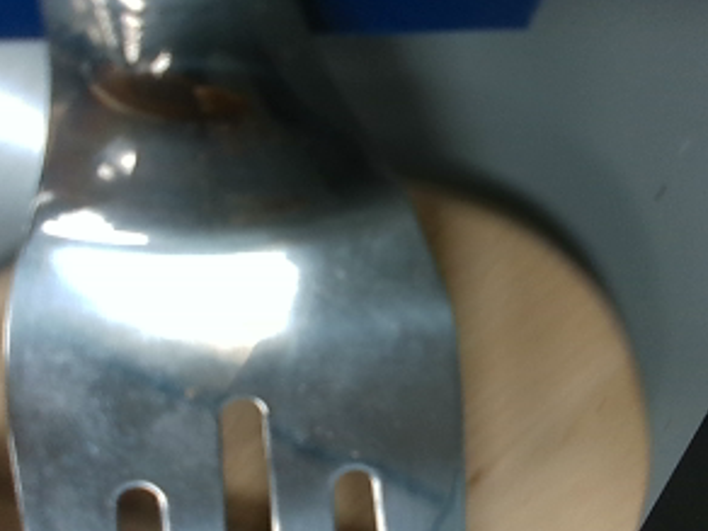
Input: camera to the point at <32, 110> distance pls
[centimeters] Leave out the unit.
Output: 10.5
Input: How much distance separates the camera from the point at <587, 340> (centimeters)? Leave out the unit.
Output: 11.1
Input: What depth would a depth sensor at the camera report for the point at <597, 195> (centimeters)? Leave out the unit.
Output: 12.4
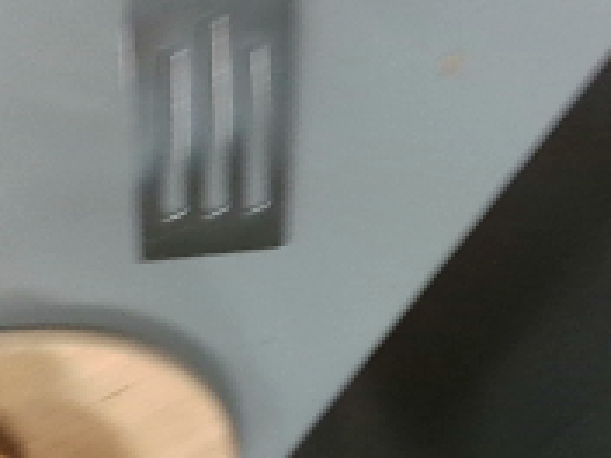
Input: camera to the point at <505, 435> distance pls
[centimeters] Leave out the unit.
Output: 46.7
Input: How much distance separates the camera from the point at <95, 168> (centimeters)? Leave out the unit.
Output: 27.9
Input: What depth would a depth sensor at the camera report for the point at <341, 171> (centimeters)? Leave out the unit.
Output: 29.8
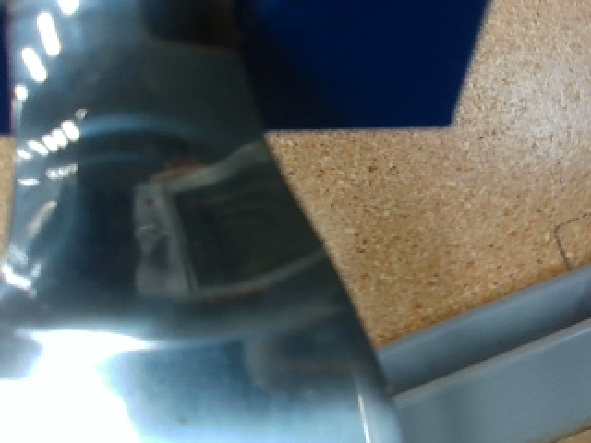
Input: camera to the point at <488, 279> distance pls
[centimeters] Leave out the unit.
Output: 20.1
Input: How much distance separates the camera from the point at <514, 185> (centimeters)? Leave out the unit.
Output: 20.0
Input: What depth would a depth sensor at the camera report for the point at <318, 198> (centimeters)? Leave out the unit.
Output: 20.9
